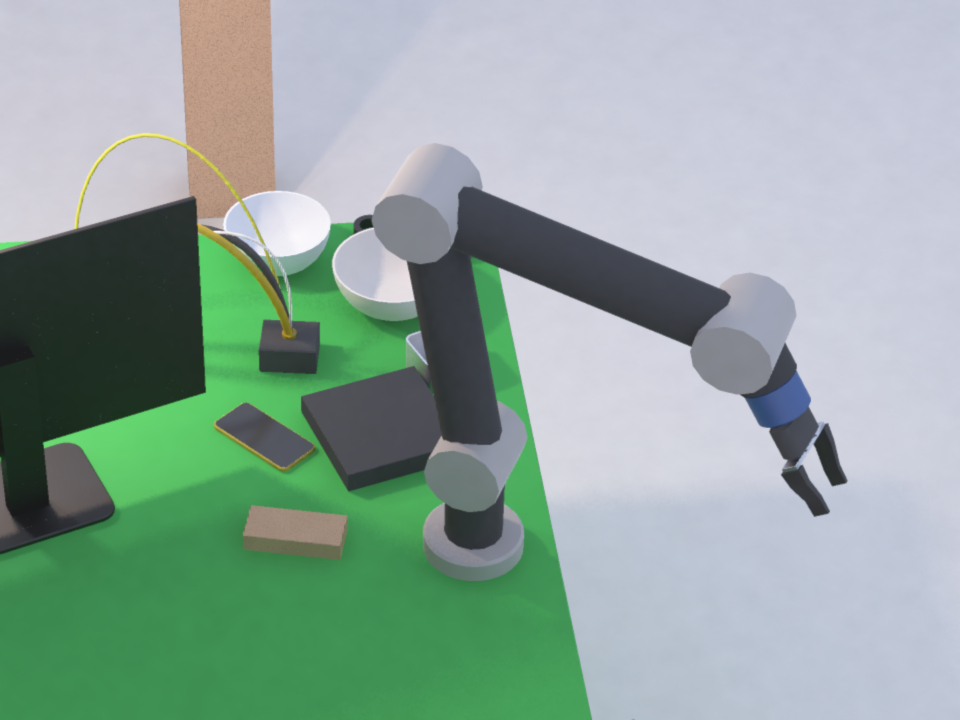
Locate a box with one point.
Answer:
(295, 532)

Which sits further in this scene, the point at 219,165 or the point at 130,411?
the point at 219,165

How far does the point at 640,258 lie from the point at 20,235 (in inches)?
91.71

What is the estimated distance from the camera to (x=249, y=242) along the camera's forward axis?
4402mm

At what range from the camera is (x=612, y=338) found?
17.733 ft

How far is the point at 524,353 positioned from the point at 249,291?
3.684 feet

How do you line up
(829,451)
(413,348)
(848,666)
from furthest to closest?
(848,666), (413,348), (829,451)

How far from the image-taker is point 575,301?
5.486 meters

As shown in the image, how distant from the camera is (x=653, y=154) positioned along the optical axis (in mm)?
5852

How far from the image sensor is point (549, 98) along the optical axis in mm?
5993

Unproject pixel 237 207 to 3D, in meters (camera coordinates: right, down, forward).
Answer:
(-0.372, -0.234, 4.381)

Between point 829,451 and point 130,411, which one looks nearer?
point 829,451

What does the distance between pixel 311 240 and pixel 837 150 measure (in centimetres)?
179.8

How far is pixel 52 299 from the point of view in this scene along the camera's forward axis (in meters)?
3.767

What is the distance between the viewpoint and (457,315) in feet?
11.905

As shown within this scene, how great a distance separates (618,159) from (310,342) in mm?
1783

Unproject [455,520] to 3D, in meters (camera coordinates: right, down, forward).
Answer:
(-0.033, 0.216, 3.849)

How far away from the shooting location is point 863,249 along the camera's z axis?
18.473 feet
